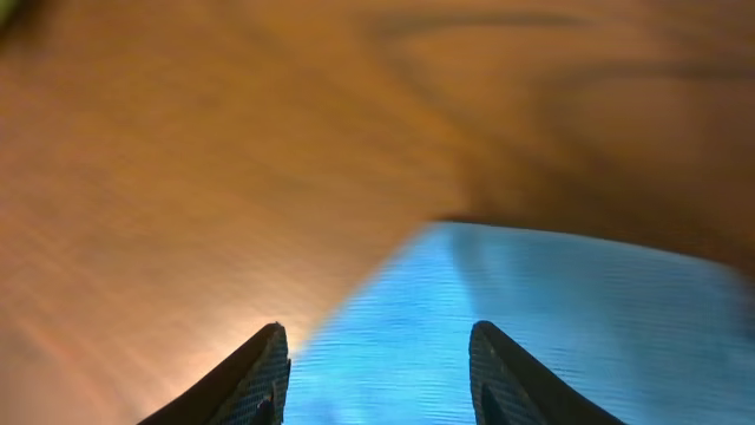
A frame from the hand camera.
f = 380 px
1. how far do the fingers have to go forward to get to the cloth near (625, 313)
Around 62 mm
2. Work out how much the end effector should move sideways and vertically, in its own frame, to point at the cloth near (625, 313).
Right 110 mm / down 39 mm
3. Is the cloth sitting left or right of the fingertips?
Right
